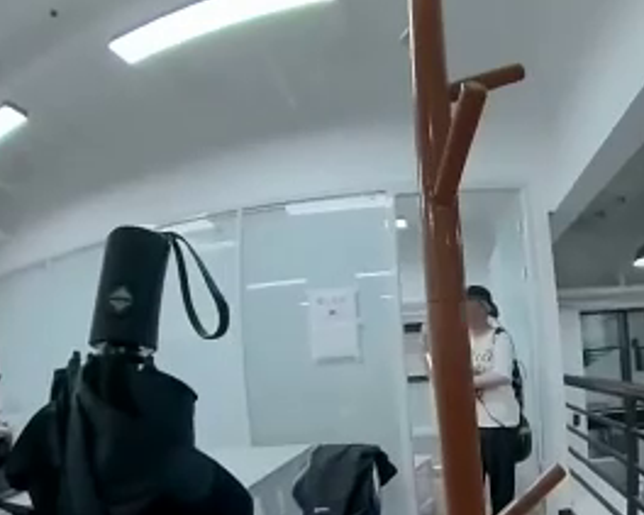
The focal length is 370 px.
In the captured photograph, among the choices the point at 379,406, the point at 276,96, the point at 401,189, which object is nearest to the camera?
the point at 379,406

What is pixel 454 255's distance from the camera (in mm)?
267

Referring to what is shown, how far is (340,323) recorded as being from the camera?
2.476 metres

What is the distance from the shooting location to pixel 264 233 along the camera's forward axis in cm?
282.0

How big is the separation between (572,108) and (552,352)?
4.985 ft

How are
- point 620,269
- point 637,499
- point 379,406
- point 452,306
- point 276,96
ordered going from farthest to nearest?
point 620,269, point 276,96, point 379,406, point 637,499, point 452,306

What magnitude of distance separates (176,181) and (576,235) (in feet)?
14.890

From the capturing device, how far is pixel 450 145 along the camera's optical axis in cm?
24.4

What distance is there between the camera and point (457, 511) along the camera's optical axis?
217mm

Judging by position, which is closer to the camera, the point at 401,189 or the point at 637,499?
the point at 637,499

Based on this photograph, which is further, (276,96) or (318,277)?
(276,96)

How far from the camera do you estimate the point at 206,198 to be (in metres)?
3.065

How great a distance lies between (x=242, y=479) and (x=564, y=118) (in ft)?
8.694

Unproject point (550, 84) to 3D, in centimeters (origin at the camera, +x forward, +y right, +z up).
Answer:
(222.4, 145.3, 130.7)

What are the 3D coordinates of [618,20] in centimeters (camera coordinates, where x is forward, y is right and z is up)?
(118.7, 112.7, 113.0)

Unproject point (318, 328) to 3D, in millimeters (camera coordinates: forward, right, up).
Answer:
(2518, -35, -465)

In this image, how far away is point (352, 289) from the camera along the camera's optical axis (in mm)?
2507

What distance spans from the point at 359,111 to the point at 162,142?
1.710 m

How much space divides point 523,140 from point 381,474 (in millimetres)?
2359

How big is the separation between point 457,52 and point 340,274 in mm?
1721

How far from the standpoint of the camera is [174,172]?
3244 mm

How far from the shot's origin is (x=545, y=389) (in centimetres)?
188.1

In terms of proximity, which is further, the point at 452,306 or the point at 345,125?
the point at 345,125
